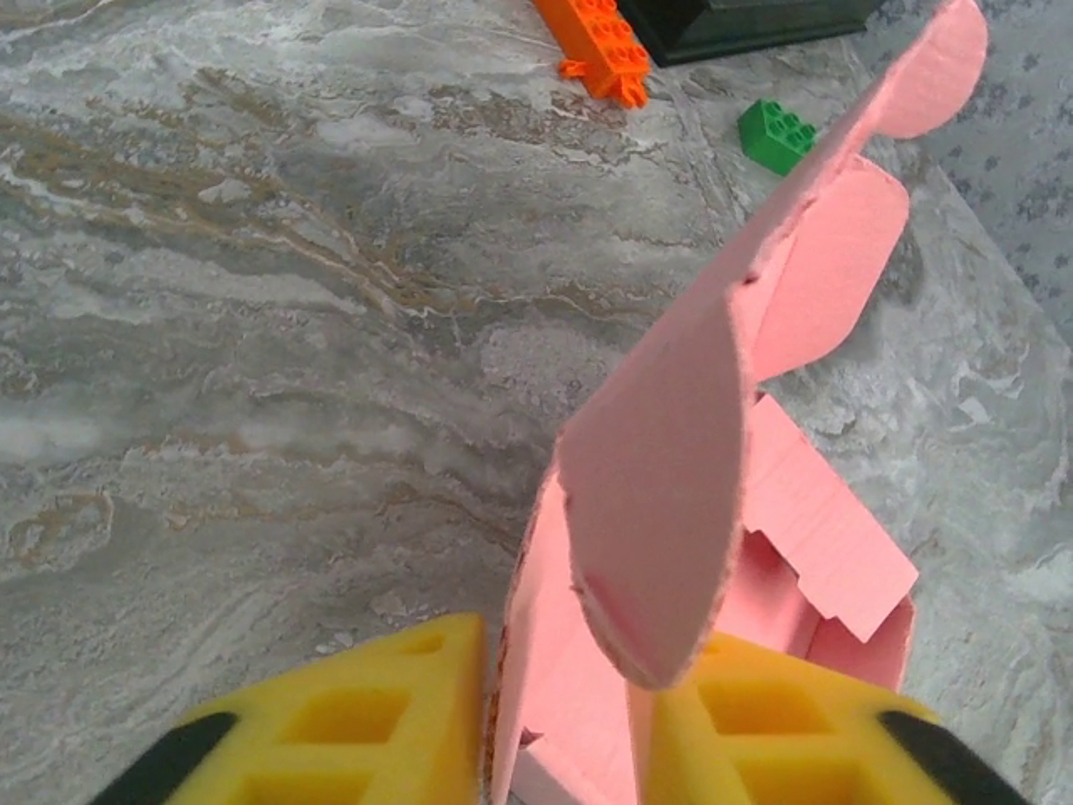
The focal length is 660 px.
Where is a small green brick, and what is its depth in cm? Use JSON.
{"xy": [777, 135], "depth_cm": 39.6}
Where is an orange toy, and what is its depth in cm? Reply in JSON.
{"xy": [596, 47], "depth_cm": 32.9}
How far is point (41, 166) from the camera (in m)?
0.187
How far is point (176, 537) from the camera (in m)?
0.171
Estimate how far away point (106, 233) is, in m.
0.190
